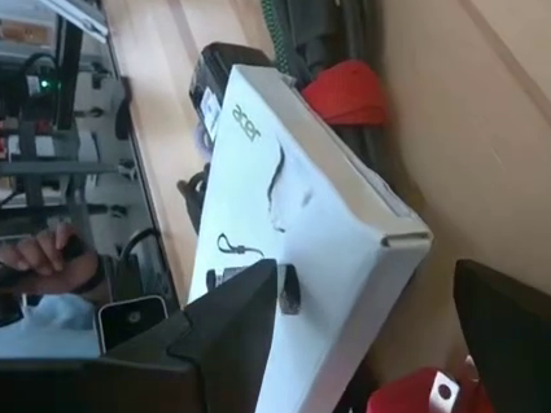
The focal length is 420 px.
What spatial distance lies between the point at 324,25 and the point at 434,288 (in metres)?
0.09

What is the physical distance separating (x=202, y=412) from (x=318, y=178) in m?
0.05

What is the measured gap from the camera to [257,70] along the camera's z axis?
0.13 m

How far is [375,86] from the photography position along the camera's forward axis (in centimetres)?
12.8

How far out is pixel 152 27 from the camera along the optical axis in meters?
0.34

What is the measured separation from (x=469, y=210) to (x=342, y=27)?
68 millimetres

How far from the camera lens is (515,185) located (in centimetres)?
10.2

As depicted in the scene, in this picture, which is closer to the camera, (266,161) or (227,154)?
(266,161)

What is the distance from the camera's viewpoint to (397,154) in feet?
0.44

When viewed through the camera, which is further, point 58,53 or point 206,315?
point 58,53

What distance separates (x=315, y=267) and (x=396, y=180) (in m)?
0.05

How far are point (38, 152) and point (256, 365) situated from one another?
4.08 m

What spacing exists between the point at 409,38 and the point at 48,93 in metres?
0.64

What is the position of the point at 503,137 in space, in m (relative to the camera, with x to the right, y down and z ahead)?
(0.060, -0.018, 0.104)

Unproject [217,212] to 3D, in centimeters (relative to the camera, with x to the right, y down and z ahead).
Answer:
(-2.0, 0.2, 15.0)

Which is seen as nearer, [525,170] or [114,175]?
[525,170]

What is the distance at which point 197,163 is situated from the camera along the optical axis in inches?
10.91

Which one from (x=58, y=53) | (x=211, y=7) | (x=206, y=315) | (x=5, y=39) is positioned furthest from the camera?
(x=5, y=39)

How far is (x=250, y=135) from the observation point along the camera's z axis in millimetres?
123

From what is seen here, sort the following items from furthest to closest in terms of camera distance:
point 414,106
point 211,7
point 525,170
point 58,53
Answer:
1. point 58,53
2. point 211,7
3. point 414,106
4. point 525,170

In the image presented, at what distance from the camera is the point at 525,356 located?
0.07 meters

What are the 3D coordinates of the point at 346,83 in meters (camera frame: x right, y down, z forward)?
(0.022, -0.037, 0.126)

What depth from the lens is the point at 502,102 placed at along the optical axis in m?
0.10
